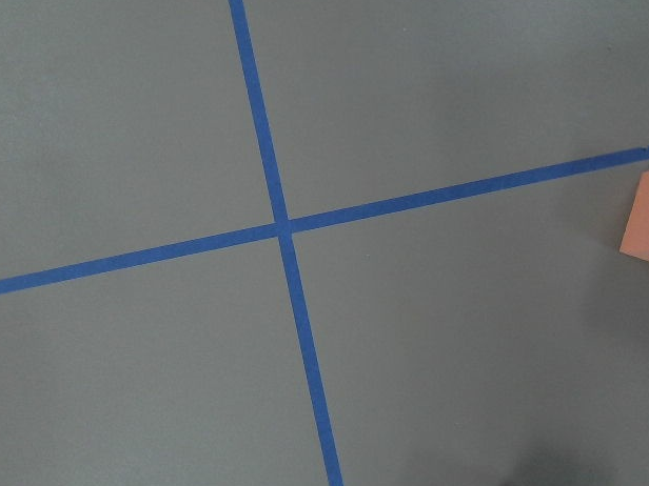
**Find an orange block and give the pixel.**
(648, 216)

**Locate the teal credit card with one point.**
I can't find the teal credit card in this picture.

